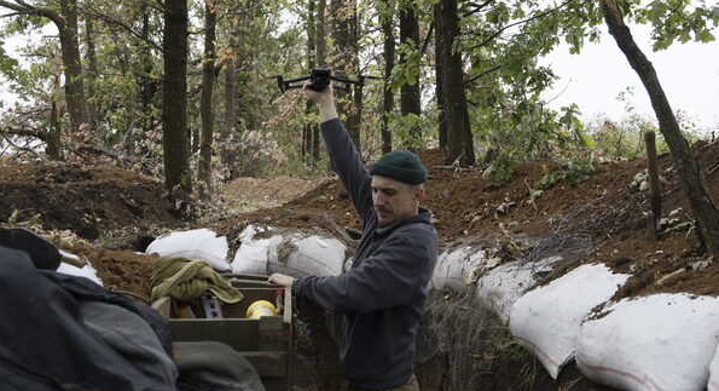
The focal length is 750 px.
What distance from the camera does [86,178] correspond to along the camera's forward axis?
11199 millimetres

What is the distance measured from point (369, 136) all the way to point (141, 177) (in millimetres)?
15204

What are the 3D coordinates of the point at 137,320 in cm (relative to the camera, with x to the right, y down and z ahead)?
(-70, 39, 237)

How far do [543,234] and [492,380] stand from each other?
136 centimetres

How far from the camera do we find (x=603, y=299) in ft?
13.0

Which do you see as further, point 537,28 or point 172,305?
point 537,28

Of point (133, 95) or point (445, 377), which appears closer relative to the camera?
point (445, 377)

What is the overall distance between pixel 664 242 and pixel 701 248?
1.31 feet

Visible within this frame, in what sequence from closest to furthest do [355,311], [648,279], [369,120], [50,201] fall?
1. [355,311]
2. [648,279]
3. [50,201]
4. [369,120]

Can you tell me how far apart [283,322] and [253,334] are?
0.15m

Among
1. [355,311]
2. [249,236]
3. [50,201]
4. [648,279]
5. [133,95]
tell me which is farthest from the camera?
[133,95]

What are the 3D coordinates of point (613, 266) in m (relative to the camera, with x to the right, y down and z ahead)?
(1.44, 0.41, 4.29)

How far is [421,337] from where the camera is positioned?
18.2 ft

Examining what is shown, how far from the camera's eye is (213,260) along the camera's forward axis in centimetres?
595

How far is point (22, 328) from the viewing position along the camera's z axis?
1.86 metres

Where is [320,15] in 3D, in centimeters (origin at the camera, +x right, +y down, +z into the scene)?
(-103, -477, 1994)

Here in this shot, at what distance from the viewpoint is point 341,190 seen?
976 cm

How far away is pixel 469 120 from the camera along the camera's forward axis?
952 centimetres

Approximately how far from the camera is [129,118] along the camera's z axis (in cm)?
2199

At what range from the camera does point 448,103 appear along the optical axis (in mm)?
9177

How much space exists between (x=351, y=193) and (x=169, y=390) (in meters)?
1.87

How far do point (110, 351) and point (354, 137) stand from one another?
11486mm

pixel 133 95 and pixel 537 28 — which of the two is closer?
pixel 537 28
